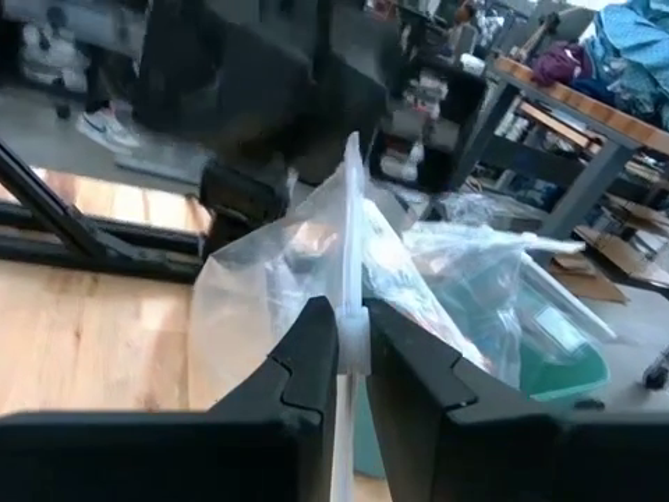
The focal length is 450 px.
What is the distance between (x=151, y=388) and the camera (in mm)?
365

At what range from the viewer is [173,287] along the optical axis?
47.2 centimetres

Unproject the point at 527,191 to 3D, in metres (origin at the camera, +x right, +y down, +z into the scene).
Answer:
(0.986, -0.305, 2.376)

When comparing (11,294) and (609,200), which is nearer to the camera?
(11,294)

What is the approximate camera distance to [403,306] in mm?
323

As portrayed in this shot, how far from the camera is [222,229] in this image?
1.477 feet

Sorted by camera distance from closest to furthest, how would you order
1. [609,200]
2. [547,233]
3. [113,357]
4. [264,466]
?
[264,466], [113,357], [547,233], [609,200]

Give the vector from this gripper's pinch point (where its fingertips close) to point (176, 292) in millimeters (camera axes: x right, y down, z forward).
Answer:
(-171, 25, 357)

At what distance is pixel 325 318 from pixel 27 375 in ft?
1.13

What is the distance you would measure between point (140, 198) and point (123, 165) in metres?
1.71

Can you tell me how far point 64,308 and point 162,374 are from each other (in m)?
0.11

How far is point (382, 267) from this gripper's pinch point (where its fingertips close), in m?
0.26

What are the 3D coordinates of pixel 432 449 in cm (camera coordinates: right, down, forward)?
(1.4, 2.8, 6.4)

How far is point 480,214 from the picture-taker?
1.83 metres

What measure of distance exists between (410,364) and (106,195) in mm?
570

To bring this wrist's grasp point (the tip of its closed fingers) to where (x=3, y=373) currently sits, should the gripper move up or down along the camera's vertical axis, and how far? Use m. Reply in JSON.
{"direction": "down", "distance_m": 0.074}

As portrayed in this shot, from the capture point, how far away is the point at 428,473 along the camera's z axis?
6.6 cm

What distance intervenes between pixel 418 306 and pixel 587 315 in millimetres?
236

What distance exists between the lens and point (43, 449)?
33 millimetres

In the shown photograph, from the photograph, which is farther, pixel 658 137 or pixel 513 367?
pixel 658 137

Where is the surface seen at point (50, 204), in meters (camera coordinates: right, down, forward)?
(-0.260, -0.043, 0.394)

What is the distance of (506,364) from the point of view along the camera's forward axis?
0.38 metres

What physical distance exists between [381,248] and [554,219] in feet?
4.08

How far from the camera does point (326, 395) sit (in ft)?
0.21

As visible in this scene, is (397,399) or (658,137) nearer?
(397,399)

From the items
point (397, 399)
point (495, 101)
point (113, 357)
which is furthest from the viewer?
point (495, 101)

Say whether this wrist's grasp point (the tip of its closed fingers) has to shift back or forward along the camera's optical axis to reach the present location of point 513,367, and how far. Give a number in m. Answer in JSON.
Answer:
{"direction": "forward", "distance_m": 0.269}
